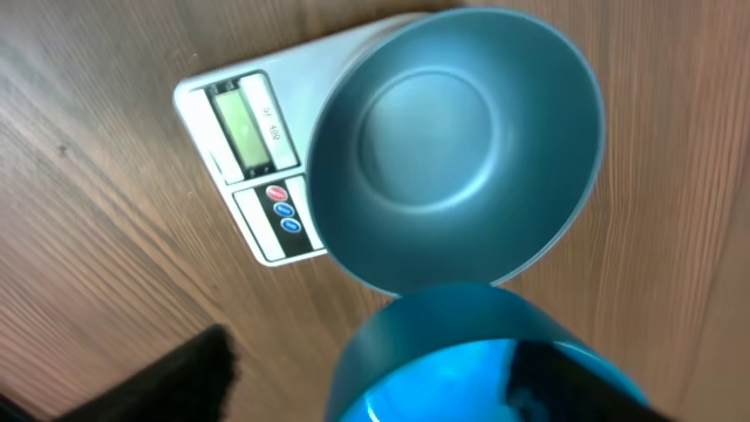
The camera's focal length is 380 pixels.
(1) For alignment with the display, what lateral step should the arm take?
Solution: 8.9 cm to the left.
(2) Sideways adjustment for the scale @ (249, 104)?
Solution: 8.2 cm to the left.
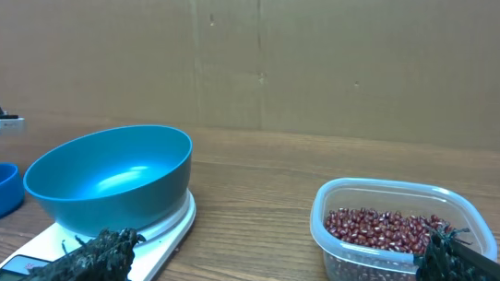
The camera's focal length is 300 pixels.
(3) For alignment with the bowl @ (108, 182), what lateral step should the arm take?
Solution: 22.9 cm to the left.
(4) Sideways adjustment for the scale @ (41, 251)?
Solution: 25.3 cm to the left.
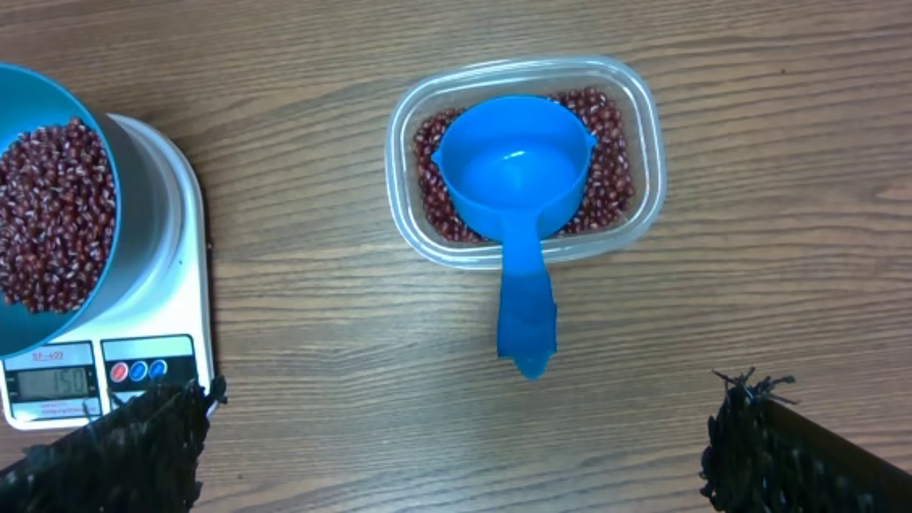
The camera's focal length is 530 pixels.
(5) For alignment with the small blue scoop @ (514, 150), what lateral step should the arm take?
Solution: 2.9 cm to the right.
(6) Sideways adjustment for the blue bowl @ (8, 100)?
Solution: 28.9 cm to the left.
